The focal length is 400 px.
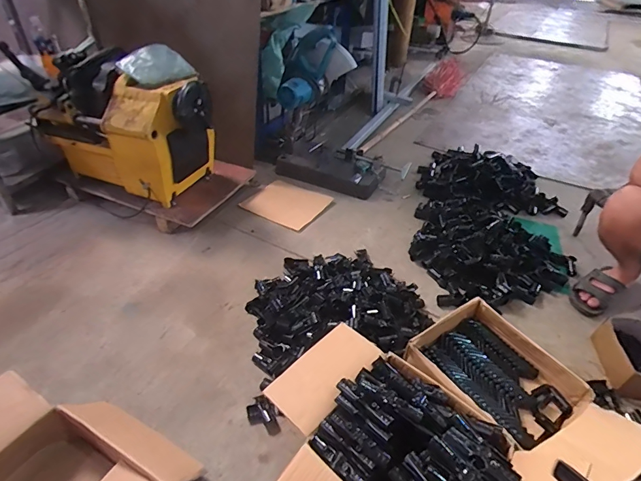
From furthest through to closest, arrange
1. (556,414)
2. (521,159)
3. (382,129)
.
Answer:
(382,129) → (521,159) → (556,414)

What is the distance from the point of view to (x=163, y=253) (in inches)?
51.47

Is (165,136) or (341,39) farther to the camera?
(341,39)

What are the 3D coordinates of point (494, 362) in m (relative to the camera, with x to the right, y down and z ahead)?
(0.442, 0.310, 1.009)

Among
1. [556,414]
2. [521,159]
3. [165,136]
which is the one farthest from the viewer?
[521,159]

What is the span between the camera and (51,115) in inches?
50.50

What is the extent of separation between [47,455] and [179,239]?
2.360 ft

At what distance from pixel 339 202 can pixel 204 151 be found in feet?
1.802

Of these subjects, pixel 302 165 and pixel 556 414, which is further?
pixel 302 165

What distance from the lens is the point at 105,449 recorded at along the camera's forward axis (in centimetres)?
77.5

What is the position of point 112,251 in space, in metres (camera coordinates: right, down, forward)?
(-0.672, 0.037, 1.281)

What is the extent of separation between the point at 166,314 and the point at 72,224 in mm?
589

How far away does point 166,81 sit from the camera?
1.280m

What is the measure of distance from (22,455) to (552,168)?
2.198 meters

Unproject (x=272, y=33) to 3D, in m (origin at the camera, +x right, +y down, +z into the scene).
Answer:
(-0.210, -0.910, 1.748)

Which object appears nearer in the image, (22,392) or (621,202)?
(22,392)

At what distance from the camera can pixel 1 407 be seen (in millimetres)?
760

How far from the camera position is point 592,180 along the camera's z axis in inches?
73.31

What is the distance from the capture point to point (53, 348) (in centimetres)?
102.0

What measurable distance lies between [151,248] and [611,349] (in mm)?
1381

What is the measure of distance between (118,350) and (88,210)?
697 millimetres

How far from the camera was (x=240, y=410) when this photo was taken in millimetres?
942

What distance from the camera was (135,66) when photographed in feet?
4.039
